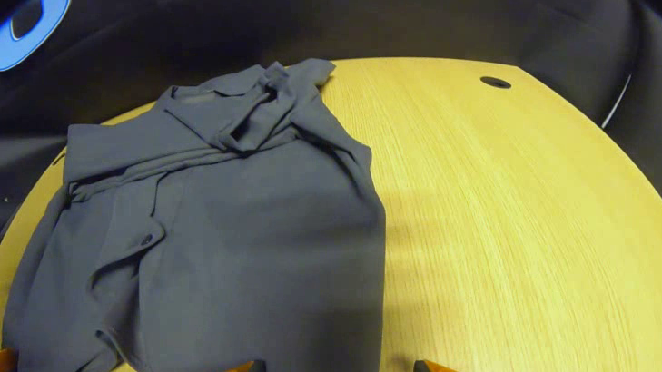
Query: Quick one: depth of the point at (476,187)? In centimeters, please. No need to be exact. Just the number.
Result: 24
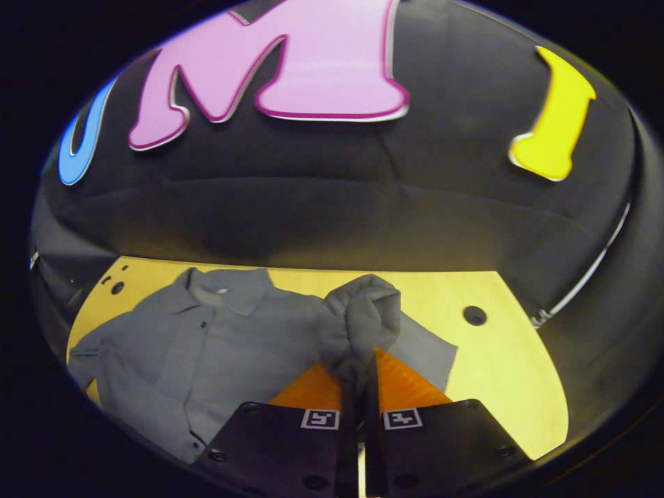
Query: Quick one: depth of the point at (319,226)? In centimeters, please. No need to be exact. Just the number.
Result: 34
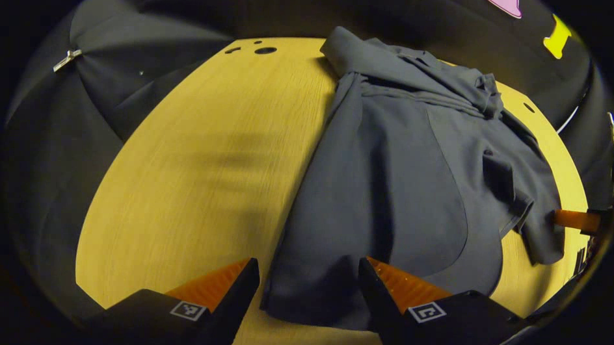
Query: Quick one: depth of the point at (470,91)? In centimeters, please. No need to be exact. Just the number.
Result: 27
